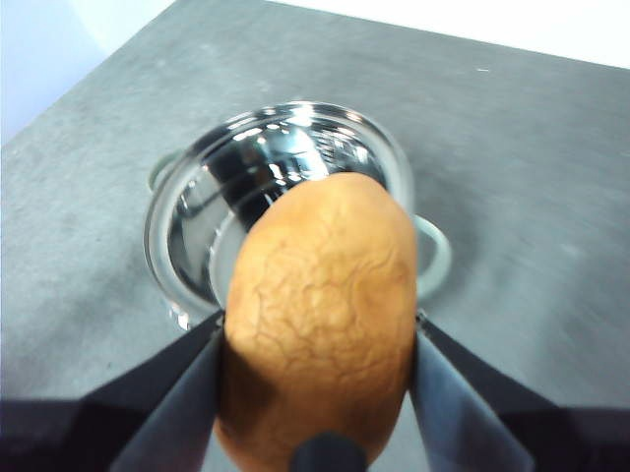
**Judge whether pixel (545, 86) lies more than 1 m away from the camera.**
no

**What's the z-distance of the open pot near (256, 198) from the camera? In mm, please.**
~478 mm

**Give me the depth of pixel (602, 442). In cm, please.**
~5.4 cm

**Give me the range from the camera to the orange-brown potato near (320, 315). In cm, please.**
~9.5 cm

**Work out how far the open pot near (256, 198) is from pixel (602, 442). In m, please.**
~0.442 m

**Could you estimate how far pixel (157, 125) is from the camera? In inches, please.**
~27.0 in

